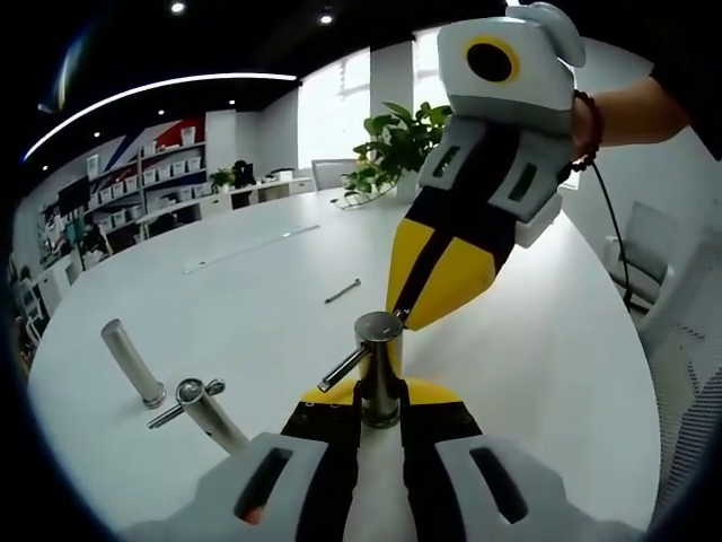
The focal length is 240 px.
Input: Which is at less depth: the upright metal pin at pixel (380, 351) or the point at (256, 378)? Reply in plain English.
Output: Looks like the upright metal pin at pixel (380, 351).
Input: Checking: how far is the point at (376, 213) from my camera right now? Reply in plain English.
Output: Roughly 0.595 m from the viewpoint.
Input: Can you tell how far the point at (443, 93) is from the camera? Reply in plain English.
Output: 1.942 m from the camera.
Input: Say the depth of the point at (492, 306). Reply in plain English.
Output: Its depth is about 0.215 m.
